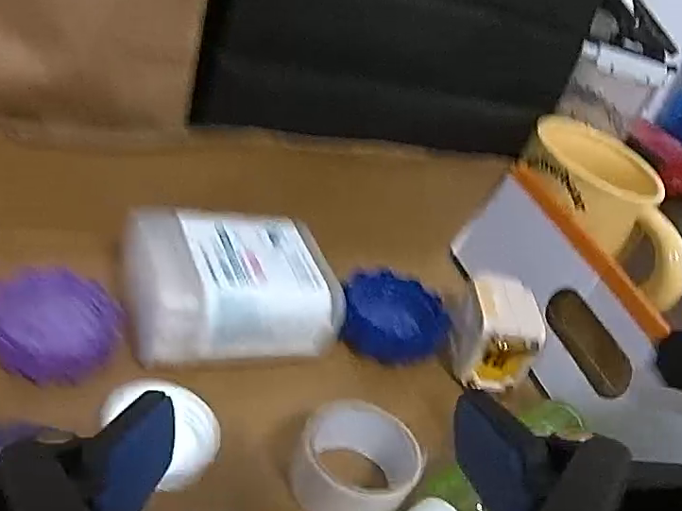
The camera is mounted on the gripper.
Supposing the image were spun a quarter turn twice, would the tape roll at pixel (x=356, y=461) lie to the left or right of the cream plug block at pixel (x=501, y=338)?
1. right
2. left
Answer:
1. right
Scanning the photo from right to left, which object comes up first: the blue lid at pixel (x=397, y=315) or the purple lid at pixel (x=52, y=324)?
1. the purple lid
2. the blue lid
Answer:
2. the blue lid
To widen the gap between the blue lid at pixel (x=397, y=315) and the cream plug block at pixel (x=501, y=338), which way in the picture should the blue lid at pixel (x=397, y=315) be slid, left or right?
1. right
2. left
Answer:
2. left
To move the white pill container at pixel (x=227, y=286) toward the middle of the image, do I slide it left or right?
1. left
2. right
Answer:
2. right
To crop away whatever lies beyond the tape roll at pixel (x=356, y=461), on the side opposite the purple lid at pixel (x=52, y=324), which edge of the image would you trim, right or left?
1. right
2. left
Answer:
1. right
